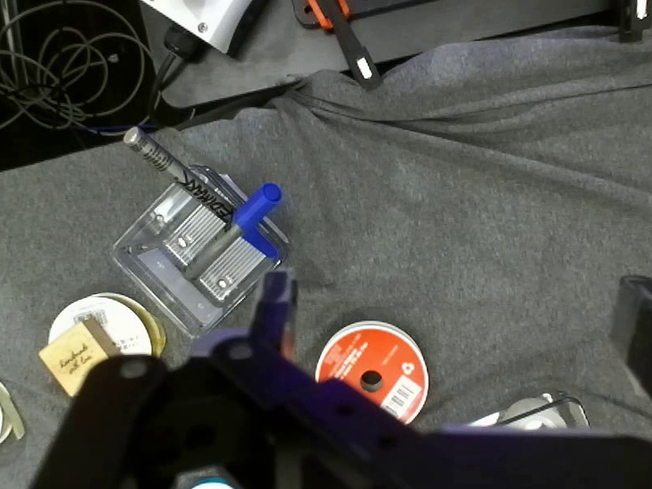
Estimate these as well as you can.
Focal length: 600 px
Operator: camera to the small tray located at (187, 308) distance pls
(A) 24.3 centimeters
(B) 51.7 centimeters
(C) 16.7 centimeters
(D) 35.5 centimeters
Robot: B
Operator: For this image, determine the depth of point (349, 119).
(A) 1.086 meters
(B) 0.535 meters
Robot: B
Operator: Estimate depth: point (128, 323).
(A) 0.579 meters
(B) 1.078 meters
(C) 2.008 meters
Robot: A
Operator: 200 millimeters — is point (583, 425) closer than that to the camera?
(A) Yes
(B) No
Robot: B
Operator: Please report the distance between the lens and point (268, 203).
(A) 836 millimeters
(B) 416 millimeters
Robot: B
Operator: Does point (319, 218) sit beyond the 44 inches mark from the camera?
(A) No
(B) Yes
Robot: A
